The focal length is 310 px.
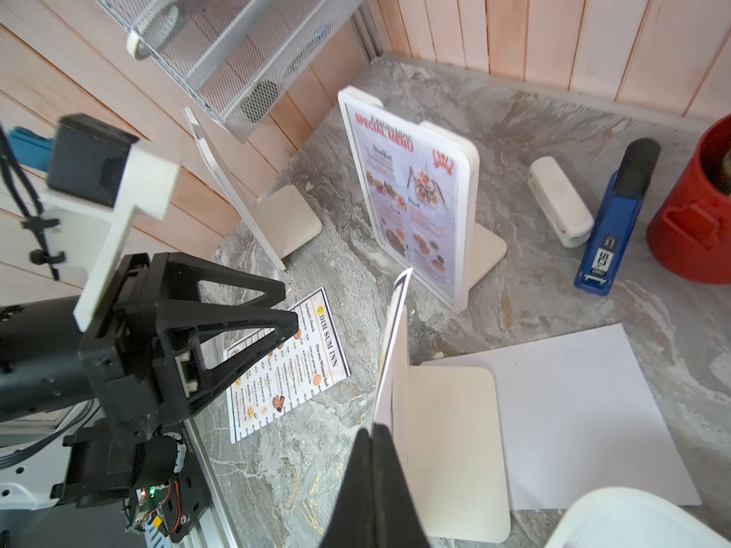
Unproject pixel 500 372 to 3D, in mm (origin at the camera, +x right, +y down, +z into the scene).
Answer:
(150, 102, 337)

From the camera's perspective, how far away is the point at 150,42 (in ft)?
1.349

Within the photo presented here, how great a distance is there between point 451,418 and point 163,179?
33.4 centimetres

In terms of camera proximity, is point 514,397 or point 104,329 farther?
point 514,397

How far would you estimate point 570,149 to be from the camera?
1.286 feet

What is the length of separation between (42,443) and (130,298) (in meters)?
0.324

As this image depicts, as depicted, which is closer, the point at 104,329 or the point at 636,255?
the point at 104,329

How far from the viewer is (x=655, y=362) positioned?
282mm

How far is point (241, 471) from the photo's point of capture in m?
0.436

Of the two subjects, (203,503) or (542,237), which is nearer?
(542,237)

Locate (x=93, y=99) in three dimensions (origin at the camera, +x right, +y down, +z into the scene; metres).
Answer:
(-0.405, -0.244, 0.468)

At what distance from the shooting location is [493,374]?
1.114ft

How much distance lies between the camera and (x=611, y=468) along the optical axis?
27.0cm

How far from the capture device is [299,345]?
0.470m

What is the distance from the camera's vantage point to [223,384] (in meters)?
0.192

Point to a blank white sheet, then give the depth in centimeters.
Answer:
[571,412], 29.7 centimeters

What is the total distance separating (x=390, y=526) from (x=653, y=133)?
49.5 cm

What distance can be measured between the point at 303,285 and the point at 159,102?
36.8cm
